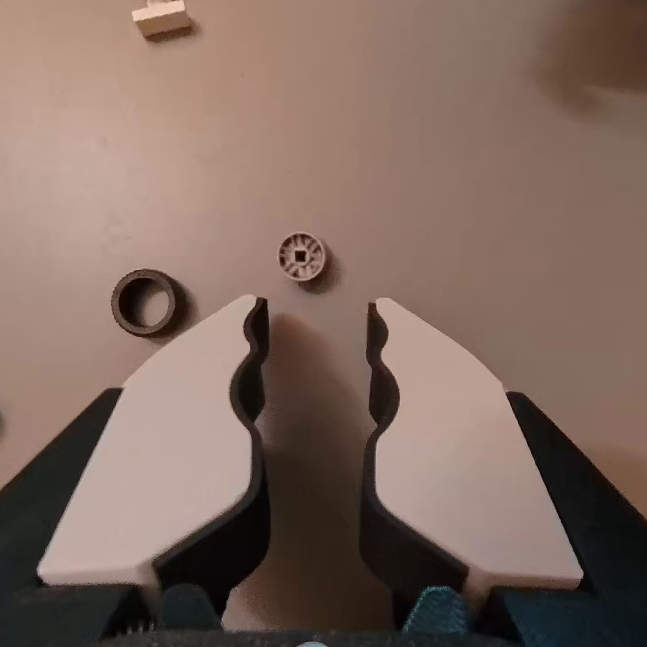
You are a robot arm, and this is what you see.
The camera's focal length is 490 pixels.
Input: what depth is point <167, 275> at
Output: Roughly 16 centimeters.
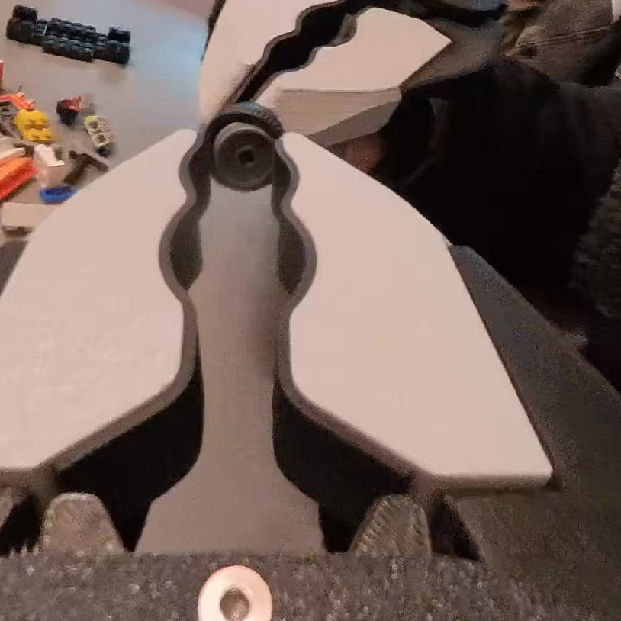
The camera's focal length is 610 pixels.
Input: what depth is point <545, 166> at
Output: Roughly 32 centimeters.
